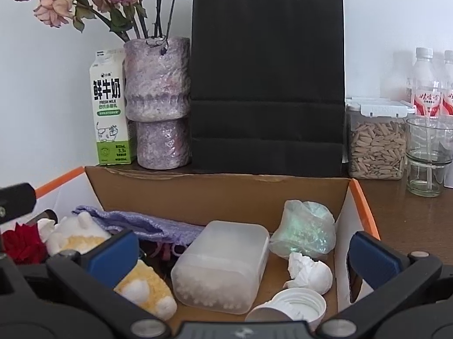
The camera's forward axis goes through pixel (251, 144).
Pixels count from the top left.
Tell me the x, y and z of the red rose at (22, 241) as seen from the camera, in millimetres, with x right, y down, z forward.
(-178, 69, 209)

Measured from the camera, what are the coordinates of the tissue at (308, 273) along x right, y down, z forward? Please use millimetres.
(53, 98, 257)

